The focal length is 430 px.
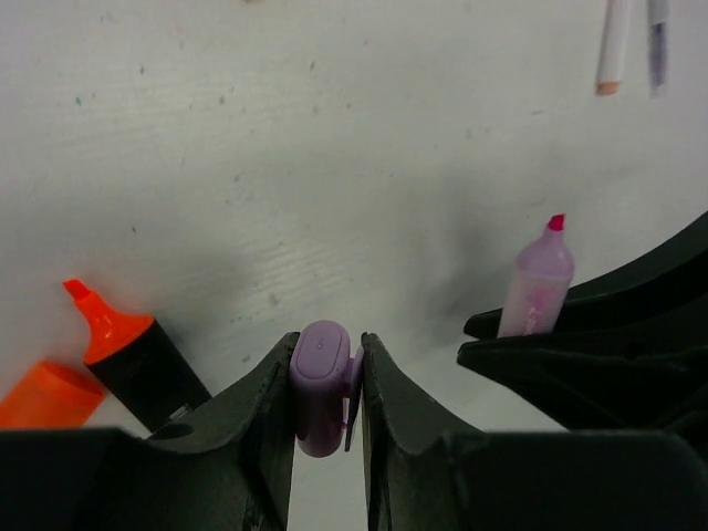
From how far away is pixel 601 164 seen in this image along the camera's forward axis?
1.055 feet

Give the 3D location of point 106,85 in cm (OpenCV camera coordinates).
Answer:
(-8.9, -6.4, 14.9)

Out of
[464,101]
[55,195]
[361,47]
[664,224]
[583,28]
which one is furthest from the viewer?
[664,224]

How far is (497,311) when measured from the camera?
8.63 inches

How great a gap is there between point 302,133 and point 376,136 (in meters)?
0.040

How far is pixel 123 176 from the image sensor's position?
15.7 centimetres

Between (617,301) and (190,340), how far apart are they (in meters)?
0.183

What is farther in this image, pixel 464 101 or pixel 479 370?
pixel 464 101

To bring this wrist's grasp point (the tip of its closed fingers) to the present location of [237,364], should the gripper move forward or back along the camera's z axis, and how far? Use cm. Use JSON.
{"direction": "forward", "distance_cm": 4.6}

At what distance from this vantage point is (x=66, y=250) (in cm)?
15.2

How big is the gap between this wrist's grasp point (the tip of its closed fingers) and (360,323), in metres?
0.079

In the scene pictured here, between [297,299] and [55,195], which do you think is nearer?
[55,195]

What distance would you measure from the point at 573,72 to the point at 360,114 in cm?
17.2

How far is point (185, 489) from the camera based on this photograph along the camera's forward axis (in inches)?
1.80

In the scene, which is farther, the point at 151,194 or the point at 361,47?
the point at 361,47

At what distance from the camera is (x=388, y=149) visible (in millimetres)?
217

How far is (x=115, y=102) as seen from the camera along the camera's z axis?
0.497 feet

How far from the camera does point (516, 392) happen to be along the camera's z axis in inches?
8.40

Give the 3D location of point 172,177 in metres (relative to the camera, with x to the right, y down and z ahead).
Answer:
(-0.073, -0.035, 0.166)

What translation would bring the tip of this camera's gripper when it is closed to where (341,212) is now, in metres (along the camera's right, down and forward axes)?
(-0.001, -0.051, 0.061)

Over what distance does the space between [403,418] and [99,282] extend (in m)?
0.134

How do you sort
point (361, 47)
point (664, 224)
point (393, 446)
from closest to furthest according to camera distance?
1. point (393, 446)
2. point (361, 47)
3. point (664, 224)

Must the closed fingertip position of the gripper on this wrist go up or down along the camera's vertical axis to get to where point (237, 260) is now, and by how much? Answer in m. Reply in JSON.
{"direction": "up", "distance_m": 0.028}

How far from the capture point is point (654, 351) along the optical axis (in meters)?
0.159

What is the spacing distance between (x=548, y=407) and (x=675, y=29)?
335 mm

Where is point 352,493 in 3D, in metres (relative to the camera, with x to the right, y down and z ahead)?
(-0.005, 0.129, 0.246)

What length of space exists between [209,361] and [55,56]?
0.408 feet
